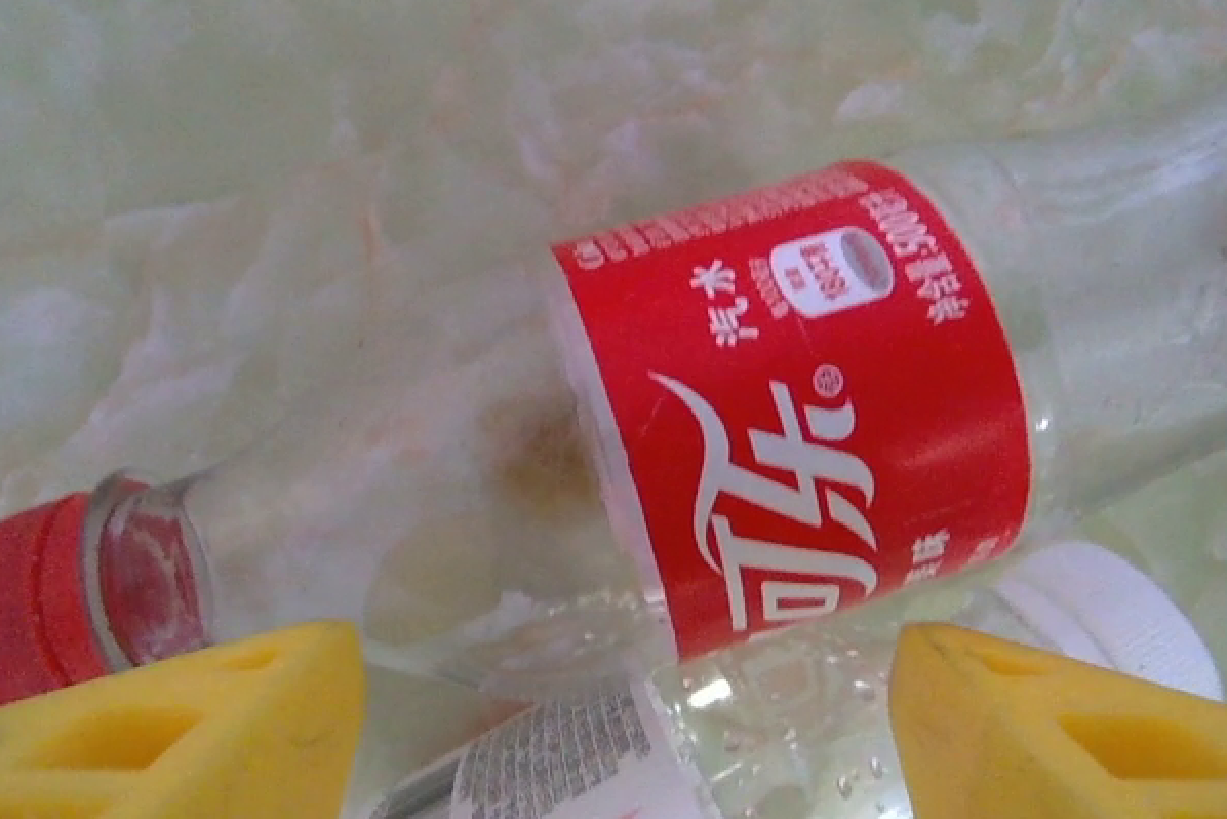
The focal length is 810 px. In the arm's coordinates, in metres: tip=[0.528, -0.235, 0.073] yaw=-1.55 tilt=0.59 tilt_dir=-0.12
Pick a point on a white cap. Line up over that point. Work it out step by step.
White cap: pixel (1102, 606)
Going straight down, the gripper lands at: (626, 610)
Gap right in the image ≈ 0.069 m
Gap up in the image ≈ -0.002 m
Image right, in the arm's axes = (cos(yaw), sin(yaw)) = (cos(-1.55), sin(-1.55)) = (0.021, -1.000)
Image up, in the arm's axes = (-sin(yaw), cos(yaw)) = (1.000, 0.021)
Move = gap right × image right + gap up × image up = 0.069 × (0.021, -1.000) + (-0.002) × (1.000, 0.021) = (-0.001, -0.069) m
New position = tip + move = (0.528, -0.235) + (-0.001, -0.069) = (0.527, -0.304) m
Distance to move = √((-0.001)² + (-0.069)²) = 0.069 m
Lined up before moving (within 0.02 m)? 0.069 ≥ 0.02, so no
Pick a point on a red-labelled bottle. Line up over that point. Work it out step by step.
Red-labelled bottle: pixel (803, 421)
Going straight down, the gripper lands at: (626, 610)
Gap right in the image ≈ 0.017 m
Gap up in the image ≈ 0.023 m
Image right, in the arm's axes = (cos(yaw), sin(yaw)) = (cos(-1.55), sin(-1.55)) = (0.021, -1.000)
Image up, in the arm's axes = (-sin(yaw), cos(yaw)) = (1.000, 0.021)
Move = gap right × image right + gap up × image up = 0.017 × (0.021, -1.000) + 0.023 × (1.000, 0.021) = (0.023, -0.017) m
New position = tip + move = (0.528, -0.235) + (0.023, -0.017) = (0.551, -0.252) m
Distance to move = √(0.023² + (-0.017)²) = 0.029 m
Lined up before moving (within 0.02 m)? 0.029 ≥ 0.02, so no
